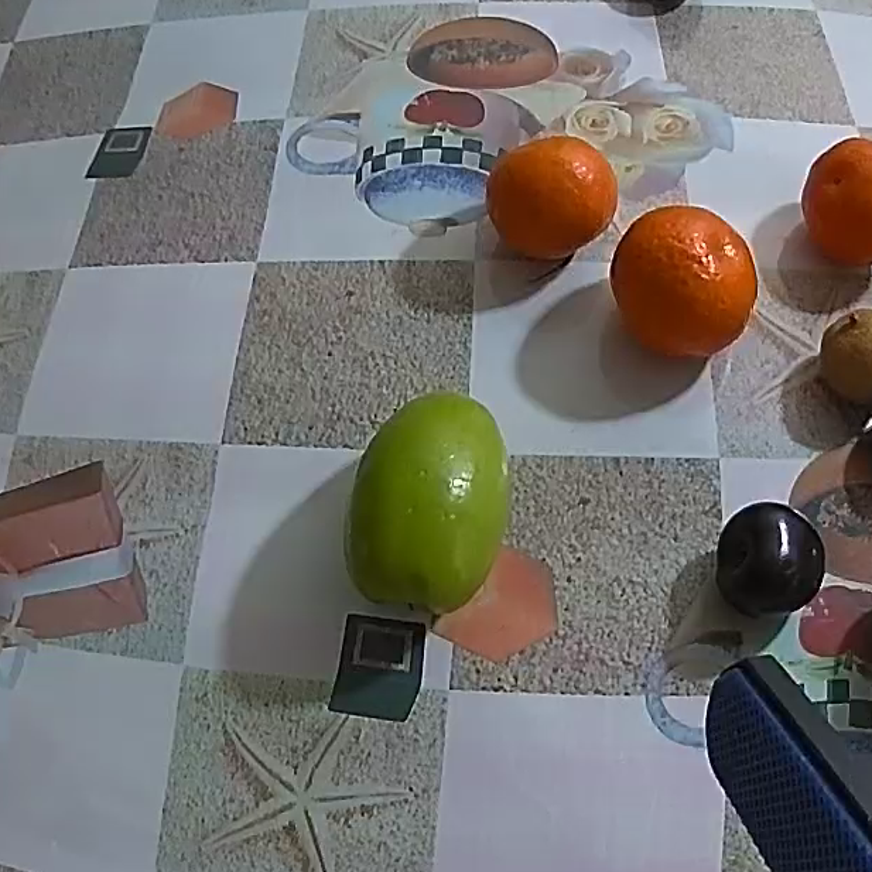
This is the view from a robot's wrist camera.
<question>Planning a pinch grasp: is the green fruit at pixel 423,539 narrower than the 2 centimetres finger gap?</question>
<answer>No.</answer>
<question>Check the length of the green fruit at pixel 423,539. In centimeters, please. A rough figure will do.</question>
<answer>5</answer>
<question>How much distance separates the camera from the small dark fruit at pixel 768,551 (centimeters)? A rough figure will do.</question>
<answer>18</answer>
